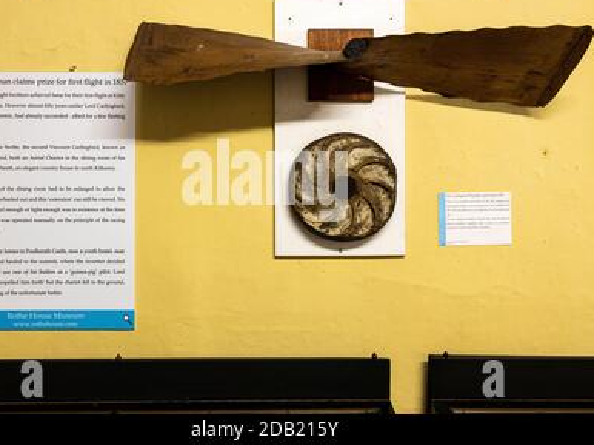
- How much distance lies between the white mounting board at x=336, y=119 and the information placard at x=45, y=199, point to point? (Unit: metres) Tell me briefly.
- 0.50 meters or so.
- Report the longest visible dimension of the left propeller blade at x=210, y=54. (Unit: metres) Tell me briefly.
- 0.34 meters.
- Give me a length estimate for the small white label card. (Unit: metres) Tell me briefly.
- About 0.12 meters, I think.
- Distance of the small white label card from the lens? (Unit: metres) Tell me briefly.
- 1.27 meters from the camera.
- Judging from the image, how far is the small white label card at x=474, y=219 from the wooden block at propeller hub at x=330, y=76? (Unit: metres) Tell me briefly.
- Close to 0.34 meters.
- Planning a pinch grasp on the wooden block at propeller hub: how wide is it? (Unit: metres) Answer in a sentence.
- I'd estimate 0.10 meters.
